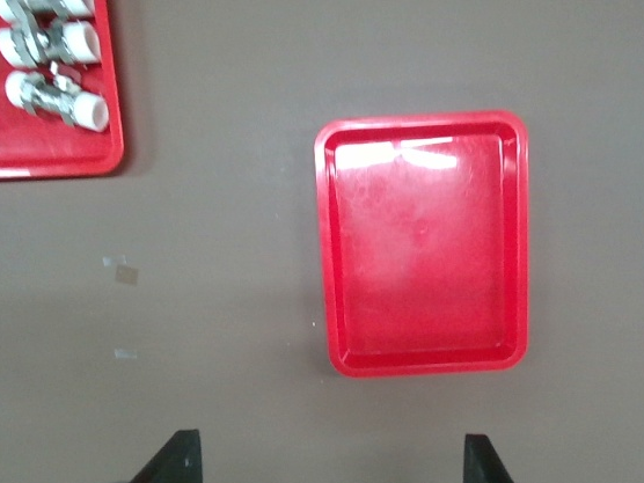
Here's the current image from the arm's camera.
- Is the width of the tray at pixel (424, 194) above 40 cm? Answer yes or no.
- no
